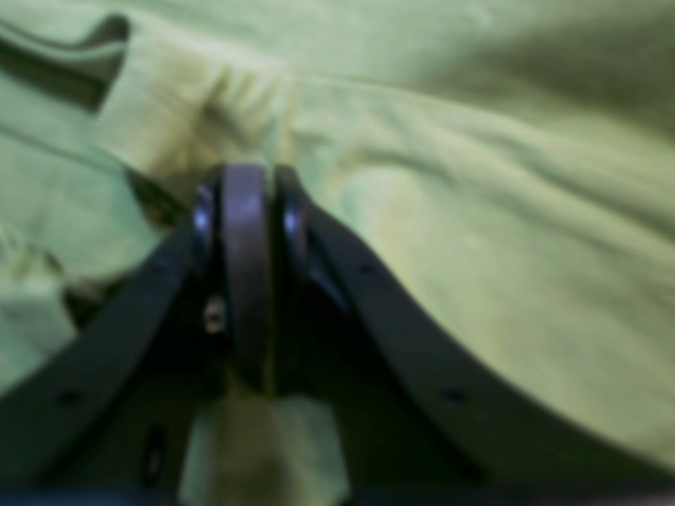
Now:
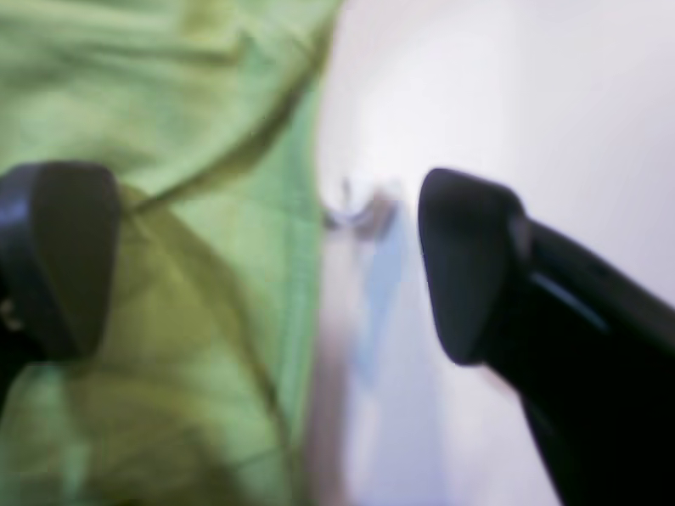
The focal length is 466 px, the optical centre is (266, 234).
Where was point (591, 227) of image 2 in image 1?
out of view
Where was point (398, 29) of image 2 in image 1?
out of view
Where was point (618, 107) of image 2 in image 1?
out of view
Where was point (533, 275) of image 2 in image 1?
on the gripper
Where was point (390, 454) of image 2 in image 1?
out of view
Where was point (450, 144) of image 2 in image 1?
out of view
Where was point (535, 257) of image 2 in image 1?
on the gripper
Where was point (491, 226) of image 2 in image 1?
out of view
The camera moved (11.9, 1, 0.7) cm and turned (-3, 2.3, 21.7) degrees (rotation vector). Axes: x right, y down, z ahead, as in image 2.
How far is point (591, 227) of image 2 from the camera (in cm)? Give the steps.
In image 1: out of view, so can't triangulate
Depth: about 12.9 cm
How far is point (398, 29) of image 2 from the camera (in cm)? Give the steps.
In image 1: out of view, so can't triangulate
Depth: about 12.5 cm
